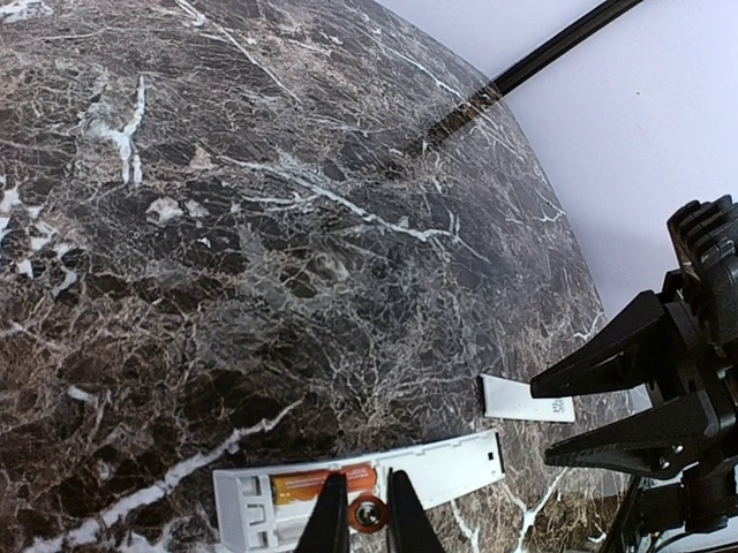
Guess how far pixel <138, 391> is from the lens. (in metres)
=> 0.119 metres
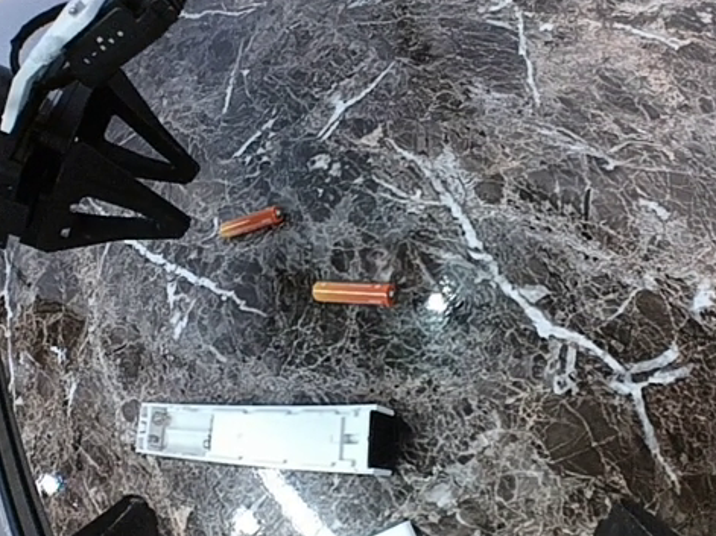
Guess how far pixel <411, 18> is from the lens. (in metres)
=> 0.330 metres
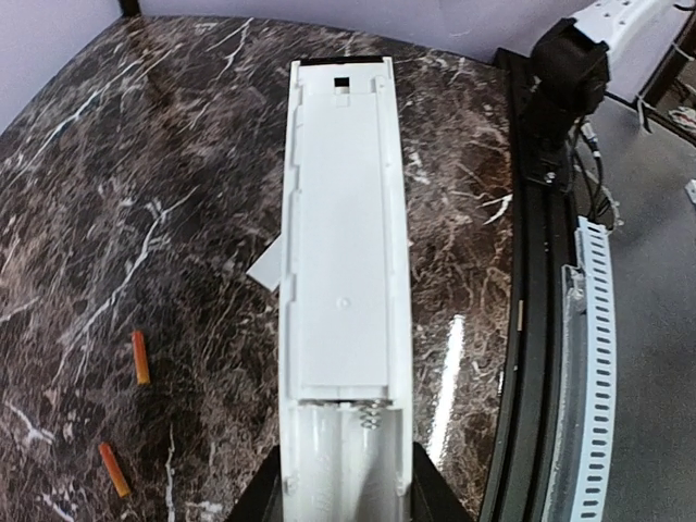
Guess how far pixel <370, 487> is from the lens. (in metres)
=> 0.081 metres
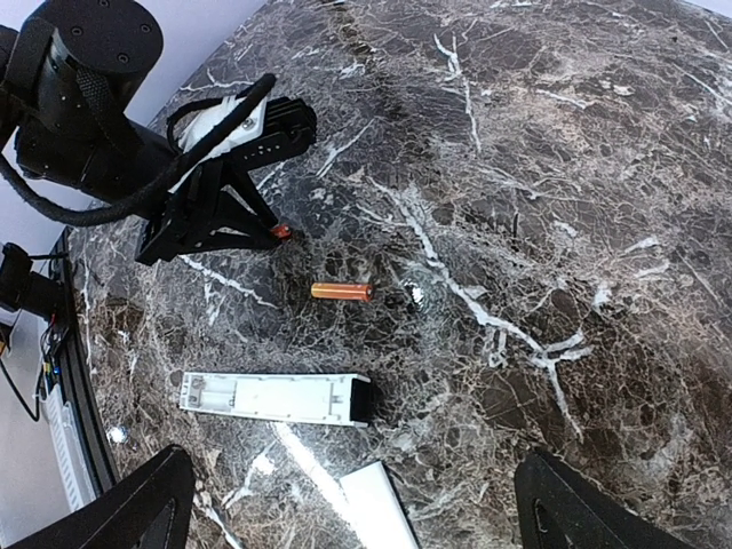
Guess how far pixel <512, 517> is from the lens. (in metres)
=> 0.163 metres
